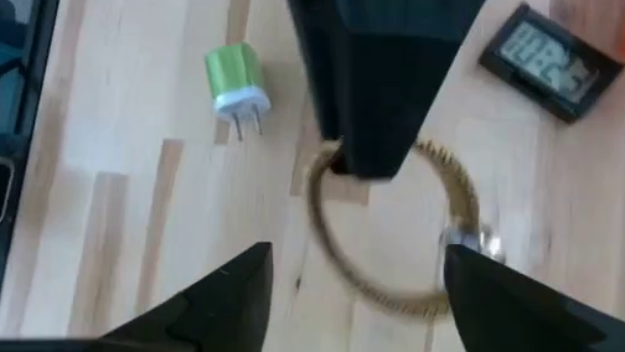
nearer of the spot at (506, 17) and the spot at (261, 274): spot at (261, 274)
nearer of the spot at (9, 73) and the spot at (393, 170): spot at (393, 170)
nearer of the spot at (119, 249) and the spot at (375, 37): spot at (375, 37)
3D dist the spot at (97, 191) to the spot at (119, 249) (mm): 41
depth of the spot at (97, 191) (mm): 262
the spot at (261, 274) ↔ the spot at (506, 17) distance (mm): 216
